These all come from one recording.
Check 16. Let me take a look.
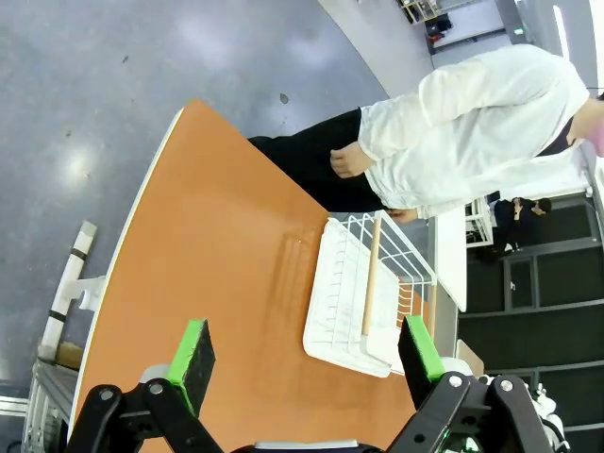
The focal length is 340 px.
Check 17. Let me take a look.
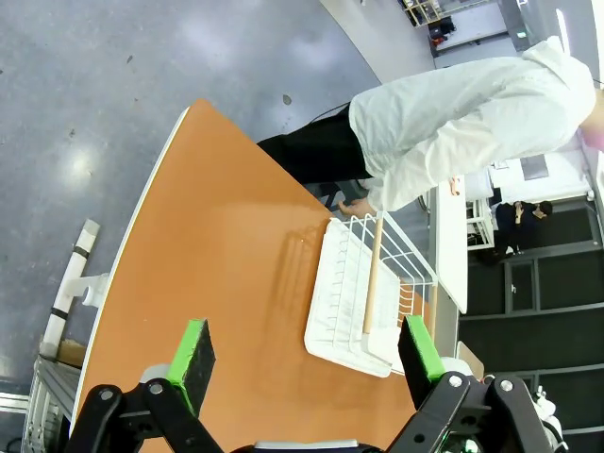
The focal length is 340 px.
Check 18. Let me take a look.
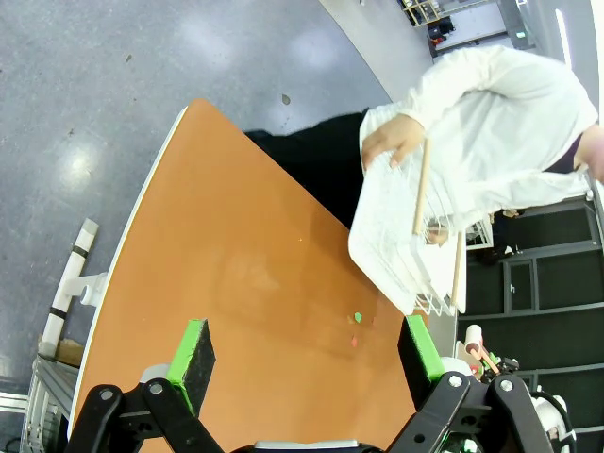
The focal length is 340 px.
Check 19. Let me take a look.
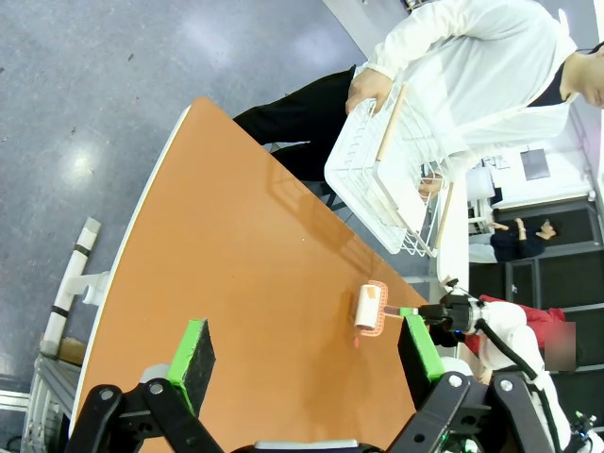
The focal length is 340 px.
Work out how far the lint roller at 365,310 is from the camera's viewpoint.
758 mm.
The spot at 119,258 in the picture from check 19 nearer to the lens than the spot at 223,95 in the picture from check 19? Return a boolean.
True
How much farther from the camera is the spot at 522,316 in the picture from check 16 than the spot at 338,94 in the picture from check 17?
643 mm.
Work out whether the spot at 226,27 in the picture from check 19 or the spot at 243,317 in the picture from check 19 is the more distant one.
The spot at 226,27 in the picture from check 19.
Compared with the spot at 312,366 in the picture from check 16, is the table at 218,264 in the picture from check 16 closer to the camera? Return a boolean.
True
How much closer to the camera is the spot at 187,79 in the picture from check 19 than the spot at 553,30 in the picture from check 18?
1799 mm.
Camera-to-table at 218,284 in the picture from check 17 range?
514 mm.
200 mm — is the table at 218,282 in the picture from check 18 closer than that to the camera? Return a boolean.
False
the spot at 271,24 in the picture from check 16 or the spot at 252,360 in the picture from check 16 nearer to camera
The spot at 252,360 in the picture from check 16.
